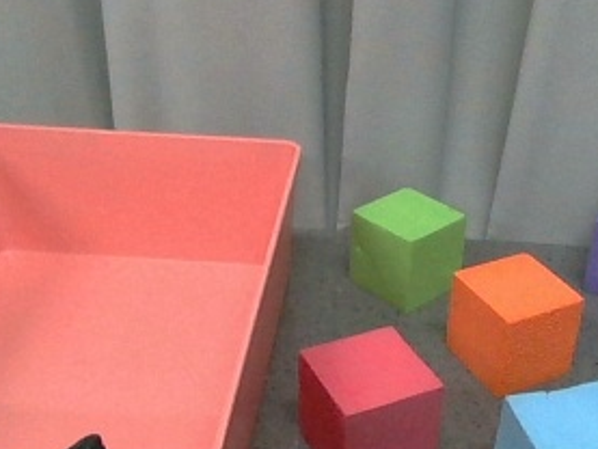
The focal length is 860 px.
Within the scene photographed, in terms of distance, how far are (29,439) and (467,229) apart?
389 millimetres

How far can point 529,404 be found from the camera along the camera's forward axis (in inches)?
17.34

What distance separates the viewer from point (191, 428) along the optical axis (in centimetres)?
51.4

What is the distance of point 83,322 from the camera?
0.61 m

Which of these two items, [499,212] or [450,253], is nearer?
[450,253]

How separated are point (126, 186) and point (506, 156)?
0.957 ft

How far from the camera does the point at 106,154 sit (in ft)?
2.13

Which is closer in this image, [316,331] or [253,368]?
[253,368]

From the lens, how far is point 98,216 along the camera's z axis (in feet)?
2.21

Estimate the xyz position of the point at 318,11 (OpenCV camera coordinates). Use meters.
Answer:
(0.016, -0.158, 0.665)

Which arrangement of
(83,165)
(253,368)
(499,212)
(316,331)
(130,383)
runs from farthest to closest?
(499,212) > (83,165) > (316,331) > (130,383) > (253,368)

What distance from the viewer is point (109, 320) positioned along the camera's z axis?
612 mm

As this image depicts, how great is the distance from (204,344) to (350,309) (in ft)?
0.37

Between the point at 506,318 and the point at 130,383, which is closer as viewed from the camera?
the point at 506,318

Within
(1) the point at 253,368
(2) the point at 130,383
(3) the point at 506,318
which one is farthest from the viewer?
(2) the point at 130,383

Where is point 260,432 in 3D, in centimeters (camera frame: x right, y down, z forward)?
(-2.3, 12.5, 51.2)

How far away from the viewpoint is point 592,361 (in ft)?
1.88

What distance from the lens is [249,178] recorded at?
0.65m

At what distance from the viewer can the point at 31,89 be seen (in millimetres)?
714

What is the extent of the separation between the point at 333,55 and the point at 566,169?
204 mm

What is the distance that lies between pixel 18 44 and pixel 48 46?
2.2cm

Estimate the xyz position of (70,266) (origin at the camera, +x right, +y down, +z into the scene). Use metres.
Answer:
(-0.173, 0.033, 0.675)

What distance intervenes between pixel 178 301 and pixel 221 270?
50mm
